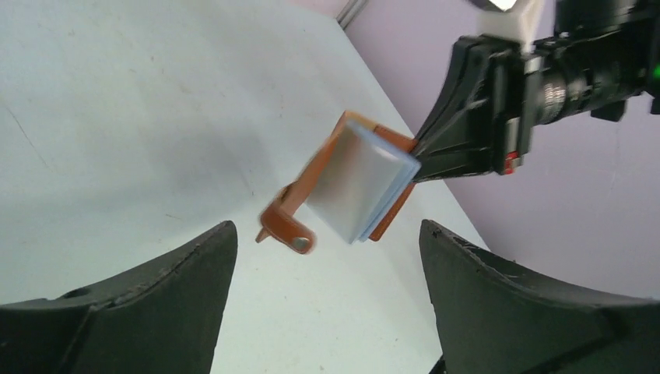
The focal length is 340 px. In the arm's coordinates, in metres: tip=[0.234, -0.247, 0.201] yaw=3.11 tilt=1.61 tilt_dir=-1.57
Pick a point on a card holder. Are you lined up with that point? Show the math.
Card holder: at (282, 227)
Where the gripper would land if lowered vertically: (185, 340)
Gap right in the image: about 0.010 m
Gap up in the image: about 0.041 m
Image right, in the arm's axes = (cos(yaw), sin(yaw)) = (cos(3.11), sin(3.11)) = (-1.000, 0.032)
Image up, in the arm's axes = (-sin(yaw), cos(yaw)) = (-0.032, -1.000)
Move = gap right * image right + gap up * image up = 0.010 * (-1.000, 0.032) + 0.041 * (-0.032, -1.000) = (-0.011, -0.041) m
Goal = tip + move = (0.234, -0.247) + (-0.011, -0.041) = (0.223, -0.288) m
Length of the move = sqrt((-0.011)^2 + (-0.041)^2) = 0.042 m
Lined up (within 0.02 m)? 0.042 >= 0.02, so no
